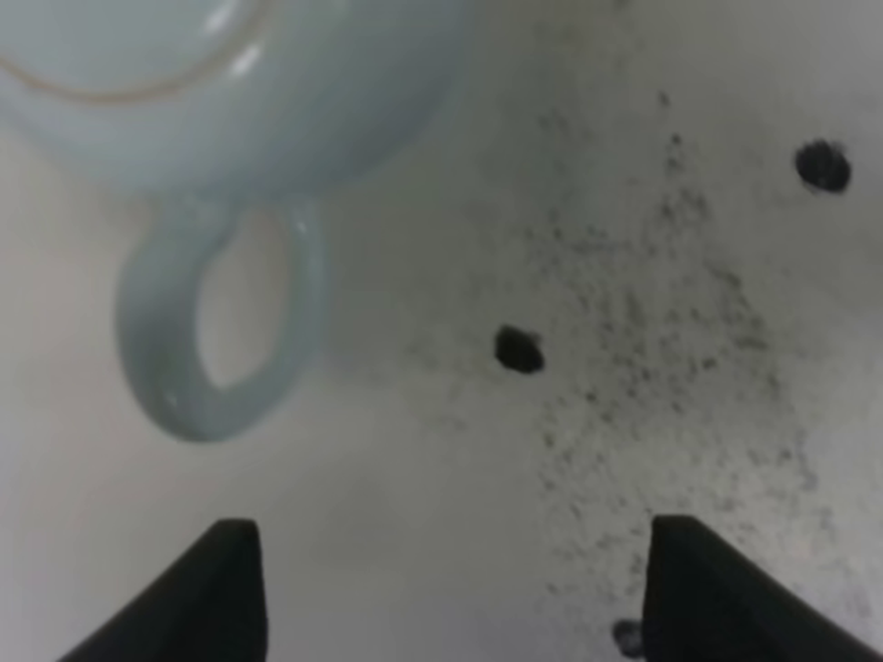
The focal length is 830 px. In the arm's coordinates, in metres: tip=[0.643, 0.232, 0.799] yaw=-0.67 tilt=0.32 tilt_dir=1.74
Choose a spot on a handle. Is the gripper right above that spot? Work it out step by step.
Handle: pixel (175, 393)
Where the gripper would land: (518, 446)
Error right in the image ≈ -0.075 m
Error up in the image ≈ 0.007 m
Image right, in the arm's axes = (cos(yaw), sin(yaw)) = (cos(-0.67), sin(-0.67)) = (0.784, -0.621)
Image up, in the arm's axes = (-sin(yaw), cos(yaw)) = (0.621, 0.784)
Move = error right × image right + error up × image up = -0.075 × (0.784, -0.621) + 0.007 × (0.621, 0.784) = (-0.054, 0.052) m
Target = tip + move = (0.643, 0.232) + (-0.054, 0.052) = (0.589, 0.284) m
Length of the move = √((-0.054)² + 0.052²) = 0.075 m
Lined up (within 0.02 m)? 0.075 ≥ 0.02, so no
